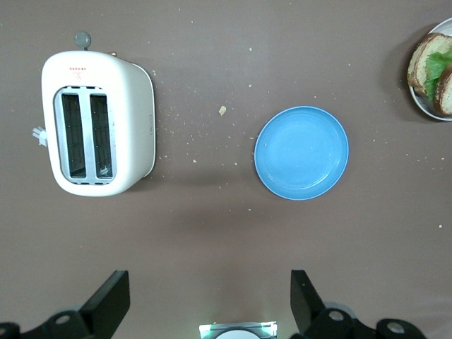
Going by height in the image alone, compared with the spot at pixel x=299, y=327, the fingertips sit higher.
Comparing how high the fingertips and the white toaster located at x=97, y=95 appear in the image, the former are lower.
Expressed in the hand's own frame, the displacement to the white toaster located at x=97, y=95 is 18.7 centimetres to the left, 15.6 centimetres up and 26.0 centimetres forward.
